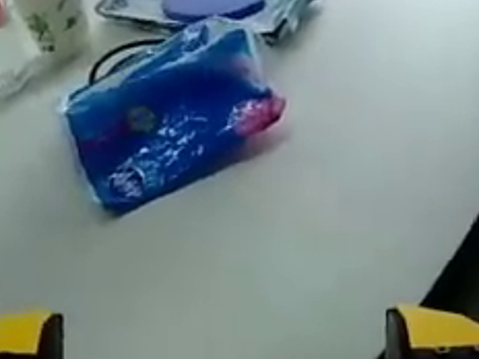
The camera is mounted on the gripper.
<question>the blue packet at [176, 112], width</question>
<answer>The real width of the blue packet at [176, 112] is roughly 13.2 centimetres.</answer>
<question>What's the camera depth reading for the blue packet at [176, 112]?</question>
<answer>From the look of it, the blue packet at [176, 112] is 27.5 centimetres from the camera.</answer>
